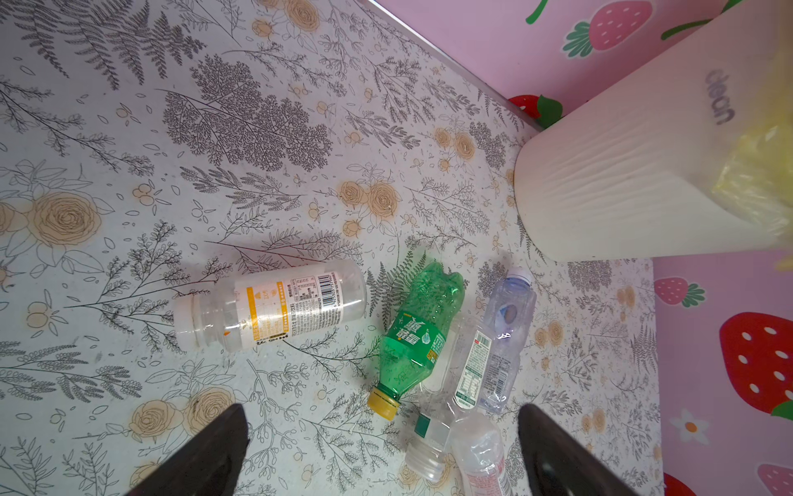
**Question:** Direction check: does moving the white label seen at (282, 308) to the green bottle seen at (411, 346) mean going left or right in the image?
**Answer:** right

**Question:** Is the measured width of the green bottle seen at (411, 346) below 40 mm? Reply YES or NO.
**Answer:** NO

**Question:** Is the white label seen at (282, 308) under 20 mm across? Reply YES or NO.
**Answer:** NO

